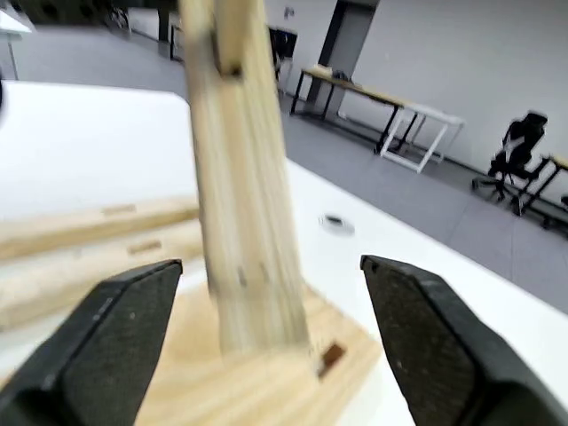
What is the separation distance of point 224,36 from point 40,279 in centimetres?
21.9

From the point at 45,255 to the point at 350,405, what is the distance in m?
0.264

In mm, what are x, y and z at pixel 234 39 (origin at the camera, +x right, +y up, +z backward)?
(-15, 62, -87)

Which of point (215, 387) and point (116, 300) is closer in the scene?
point (116, 300)

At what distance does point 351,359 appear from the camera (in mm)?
195

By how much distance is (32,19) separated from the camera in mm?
132

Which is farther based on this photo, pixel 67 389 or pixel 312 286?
pixel 312 286

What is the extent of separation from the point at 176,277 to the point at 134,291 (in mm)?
25

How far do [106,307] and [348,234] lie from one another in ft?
1.088

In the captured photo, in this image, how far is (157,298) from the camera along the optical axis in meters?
0.081

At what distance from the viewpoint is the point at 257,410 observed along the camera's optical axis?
155 mm

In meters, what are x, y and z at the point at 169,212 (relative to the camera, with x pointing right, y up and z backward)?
(-0.121, 0.023, -0.293)

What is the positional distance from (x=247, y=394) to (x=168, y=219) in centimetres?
19.9

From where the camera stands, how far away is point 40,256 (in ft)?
0.719

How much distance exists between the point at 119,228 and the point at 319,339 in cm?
21.2

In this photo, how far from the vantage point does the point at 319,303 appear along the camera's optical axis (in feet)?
0.746

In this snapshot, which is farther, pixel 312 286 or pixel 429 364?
pixel 312 286

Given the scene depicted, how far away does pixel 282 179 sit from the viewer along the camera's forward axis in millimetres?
107

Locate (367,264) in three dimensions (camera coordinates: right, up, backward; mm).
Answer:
(31, -11, -97)

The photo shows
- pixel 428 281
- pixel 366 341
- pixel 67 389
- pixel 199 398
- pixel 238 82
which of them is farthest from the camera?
pixel 366 341

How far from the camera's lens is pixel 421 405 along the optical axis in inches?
2.57

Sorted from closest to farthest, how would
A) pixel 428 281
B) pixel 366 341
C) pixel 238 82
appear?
pixel 428 281
pixel 238 82
pixel 366 341

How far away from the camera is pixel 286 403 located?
0.162 m
